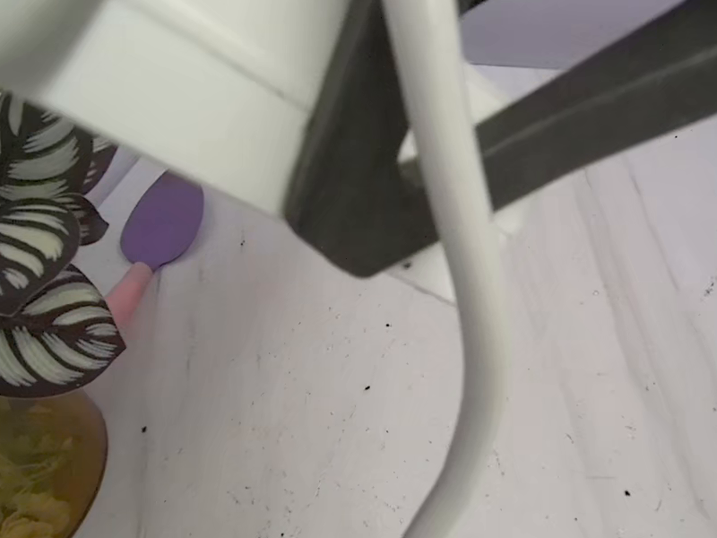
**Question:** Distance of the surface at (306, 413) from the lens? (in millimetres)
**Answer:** Its depth is about 393 mm.

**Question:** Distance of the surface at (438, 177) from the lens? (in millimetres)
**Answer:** Its depth is about 68 mm.

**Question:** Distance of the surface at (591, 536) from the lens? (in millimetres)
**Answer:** Its depth is about 307 mm.

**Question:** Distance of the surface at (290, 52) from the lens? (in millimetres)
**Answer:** Its depth is about 72 mm.

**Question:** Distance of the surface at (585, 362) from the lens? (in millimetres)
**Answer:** Its depth is about 371 mm.

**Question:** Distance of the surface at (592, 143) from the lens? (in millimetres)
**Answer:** Its depth is about 78 mm.

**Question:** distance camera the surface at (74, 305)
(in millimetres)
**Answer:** Looks like 278 mm.

